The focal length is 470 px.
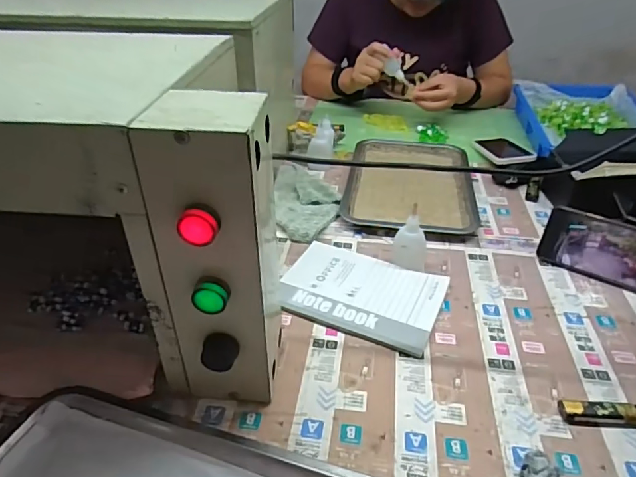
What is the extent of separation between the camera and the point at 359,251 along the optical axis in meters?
0.661

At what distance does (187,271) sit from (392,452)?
0.789 feet

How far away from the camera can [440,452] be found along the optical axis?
0.417 m

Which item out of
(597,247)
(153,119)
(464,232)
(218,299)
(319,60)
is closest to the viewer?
(153,119)

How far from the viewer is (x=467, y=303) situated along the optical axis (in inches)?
22.56

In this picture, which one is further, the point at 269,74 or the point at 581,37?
the point at 581,37

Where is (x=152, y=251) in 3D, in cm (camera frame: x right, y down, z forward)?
(-12.9, 1.0, 36.2)

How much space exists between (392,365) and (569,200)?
0.422 metres

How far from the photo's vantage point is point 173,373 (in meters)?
0.439

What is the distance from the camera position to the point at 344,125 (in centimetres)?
100.5

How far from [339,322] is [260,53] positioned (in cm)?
39.4

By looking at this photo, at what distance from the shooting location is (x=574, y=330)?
1.768 ft

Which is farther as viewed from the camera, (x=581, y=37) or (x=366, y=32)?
(x=581, y=37)

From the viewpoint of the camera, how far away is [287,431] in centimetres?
43.0

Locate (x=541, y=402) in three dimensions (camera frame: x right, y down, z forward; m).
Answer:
(0.221, 0.162, 0.461)

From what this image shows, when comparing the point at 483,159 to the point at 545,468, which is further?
the point at 483,159

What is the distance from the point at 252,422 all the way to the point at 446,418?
18.5 cm

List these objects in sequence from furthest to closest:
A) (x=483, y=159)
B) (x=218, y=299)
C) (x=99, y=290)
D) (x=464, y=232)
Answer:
(x=483, y=159) → (x=464, y=232) → (x=99, y=290) → (x=218, y=299)

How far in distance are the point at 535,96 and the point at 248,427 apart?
938 millimetres

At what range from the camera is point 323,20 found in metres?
1.096

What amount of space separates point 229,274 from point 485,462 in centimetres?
27.9

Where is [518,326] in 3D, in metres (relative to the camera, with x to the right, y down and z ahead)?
(0.233, 0.103, 0.543)

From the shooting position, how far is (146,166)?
31.9 centimetres
